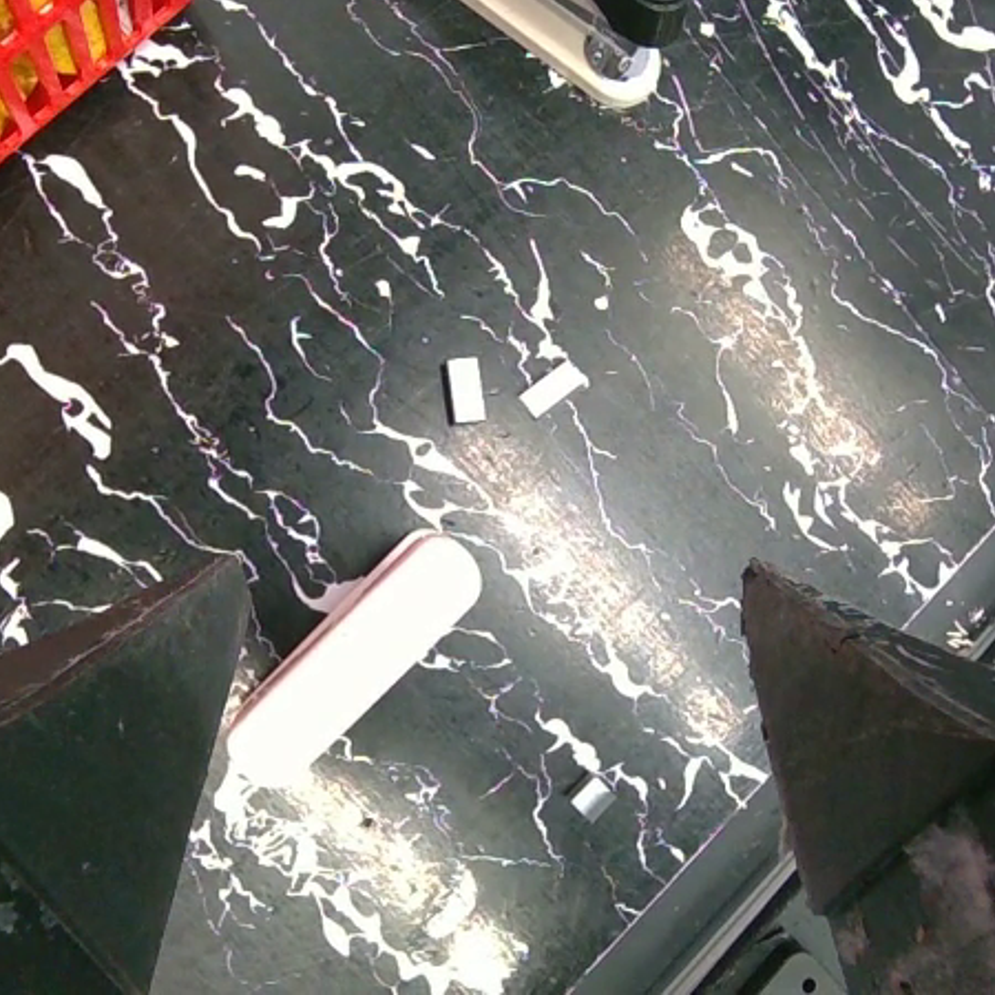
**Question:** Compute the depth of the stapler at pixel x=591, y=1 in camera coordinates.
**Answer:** about 32.4 cm

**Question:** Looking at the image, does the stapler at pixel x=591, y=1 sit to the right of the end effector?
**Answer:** yes

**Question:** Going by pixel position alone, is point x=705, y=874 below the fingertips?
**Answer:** yes

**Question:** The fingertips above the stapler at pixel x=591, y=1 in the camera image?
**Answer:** no

